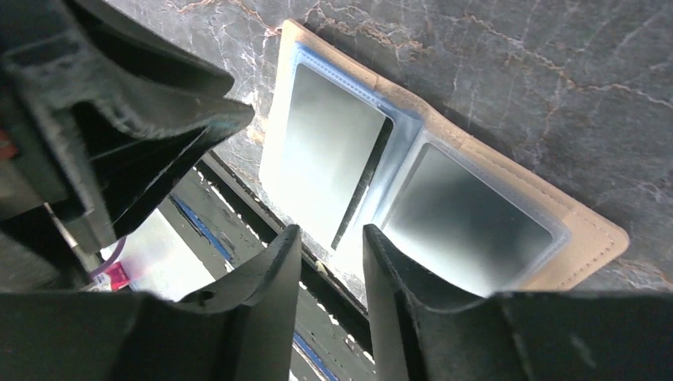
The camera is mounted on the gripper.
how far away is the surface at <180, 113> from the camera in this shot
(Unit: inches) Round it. 4
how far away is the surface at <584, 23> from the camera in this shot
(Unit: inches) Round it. 4
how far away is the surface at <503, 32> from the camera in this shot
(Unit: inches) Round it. 4
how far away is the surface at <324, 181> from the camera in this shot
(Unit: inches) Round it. 7
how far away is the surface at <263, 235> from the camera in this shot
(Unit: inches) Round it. 10
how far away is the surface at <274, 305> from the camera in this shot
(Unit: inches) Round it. 4
